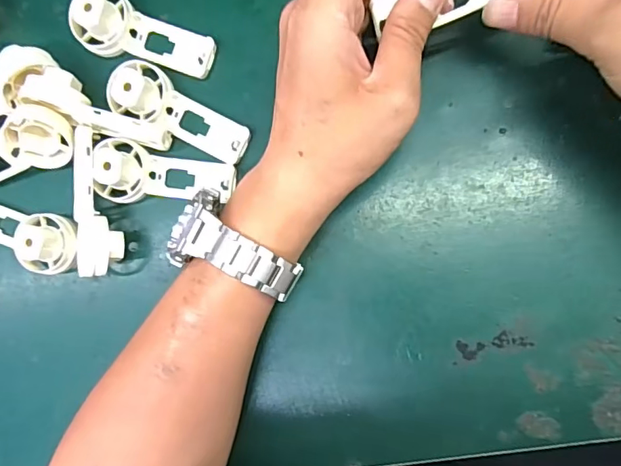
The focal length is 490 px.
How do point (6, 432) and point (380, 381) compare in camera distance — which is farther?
point (6, 432)

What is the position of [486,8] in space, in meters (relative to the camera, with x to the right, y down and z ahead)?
(0.088, -0.110, 0.261)

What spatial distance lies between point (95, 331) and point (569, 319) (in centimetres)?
30.4

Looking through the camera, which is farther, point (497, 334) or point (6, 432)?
point (6, 432)

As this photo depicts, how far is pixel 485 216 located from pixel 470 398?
11.0cm

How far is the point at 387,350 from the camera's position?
30.3 centimetres

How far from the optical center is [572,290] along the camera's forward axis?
0.29m

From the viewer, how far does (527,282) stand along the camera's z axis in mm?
292

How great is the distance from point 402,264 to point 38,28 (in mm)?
291

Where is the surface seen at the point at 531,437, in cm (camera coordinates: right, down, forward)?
(13.3, 12.3, 28.7)

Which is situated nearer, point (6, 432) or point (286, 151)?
point (286, 151)

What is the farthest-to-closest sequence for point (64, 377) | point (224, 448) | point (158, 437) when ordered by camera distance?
point (64, 377), point (224, 448), point (158, 437)

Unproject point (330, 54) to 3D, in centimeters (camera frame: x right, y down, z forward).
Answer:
(0.9, -7.7, 22.9)

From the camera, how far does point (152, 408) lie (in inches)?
9.88

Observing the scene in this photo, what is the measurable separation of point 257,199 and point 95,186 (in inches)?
4.65

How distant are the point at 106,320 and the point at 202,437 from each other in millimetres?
120

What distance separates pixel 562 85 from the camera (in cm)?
29.8

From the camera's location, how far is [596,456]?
401mm

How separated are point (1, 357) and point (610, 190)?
41.3 cm

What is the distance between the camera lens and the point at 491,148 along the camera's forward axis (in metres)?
0.30

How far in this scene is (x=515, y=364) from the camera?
0.29 metres

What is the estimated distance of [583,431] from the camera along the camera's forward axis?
28.3cm

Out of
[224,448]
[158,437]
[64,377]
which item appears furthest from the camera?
[64,377]
